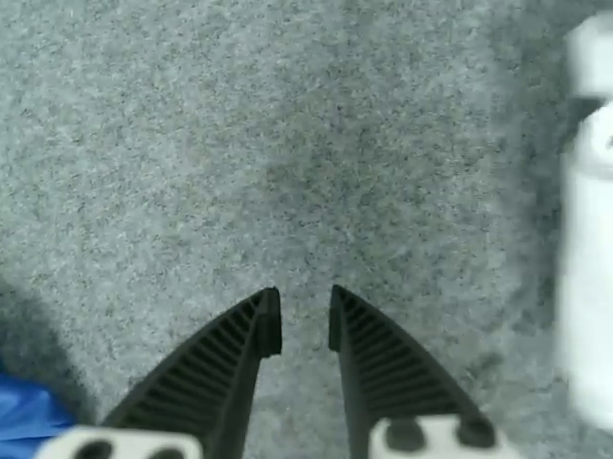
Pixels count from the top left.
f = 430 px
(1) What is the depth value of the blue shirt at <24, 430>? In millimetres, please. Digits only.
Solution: 180
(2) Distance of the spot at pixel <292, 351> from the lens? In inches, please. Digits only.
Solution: 7.8
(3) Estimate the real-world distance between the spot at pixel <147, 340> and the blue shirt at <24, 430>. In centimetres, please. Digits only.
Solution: 5.9
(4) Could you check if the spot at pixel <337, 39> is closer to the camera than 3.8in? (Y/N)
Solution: N.
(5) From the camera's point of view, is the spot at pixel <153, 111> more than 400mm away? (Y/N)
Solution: N.
